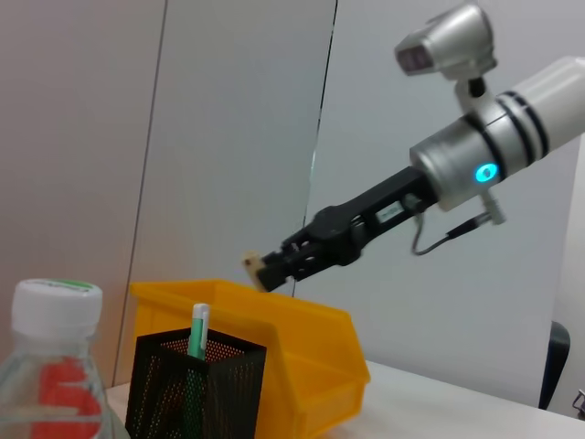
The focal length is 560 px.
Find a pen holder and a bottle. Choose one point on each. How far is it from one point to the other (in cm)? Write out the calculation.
Pen holder: at (186, 397), depth: about 38.6 cm
Bottle: at (51, 389), depth: about 21.6 cm
Difference in the image plane: about 6.1 cm
Depth difference = 38.6 - 21.6 = 17.0 cm
Total distance = sqrt(difference in the image plane^2 + depth difference^2) = sqrt(6.1^2 + 17.0^2) = 18.1 cm
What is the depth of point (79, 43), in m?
0.50
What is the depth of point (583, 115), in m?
0.42
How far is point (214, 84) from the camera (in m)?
0.68
